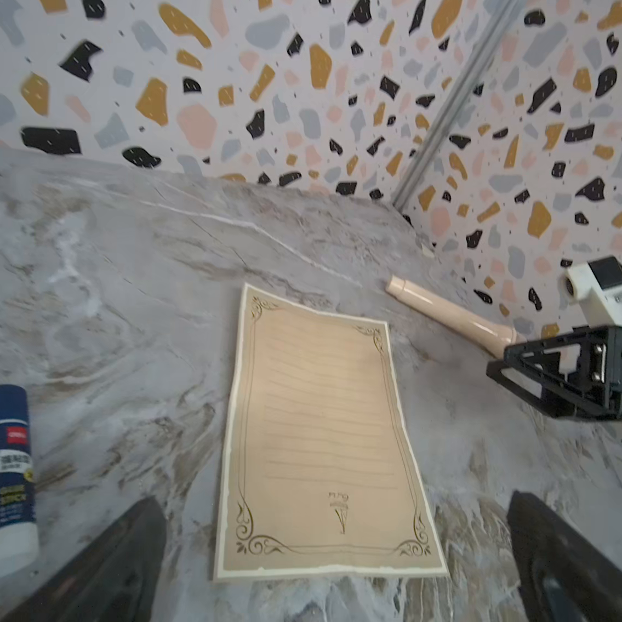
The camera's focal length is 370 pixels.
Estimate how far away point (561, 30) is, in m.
0.640
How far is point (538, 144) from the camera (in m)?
0.684
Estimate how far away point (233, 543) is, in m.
0.247
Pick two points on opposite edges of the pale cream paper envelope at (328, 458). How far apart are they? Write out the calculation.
Real size ~ 25.4 cm
Opposite edges: (326, 313), (331, 574)
Size in the image = sqrt((331 - 326)**2 + (574 - 313)**2) = 261 px
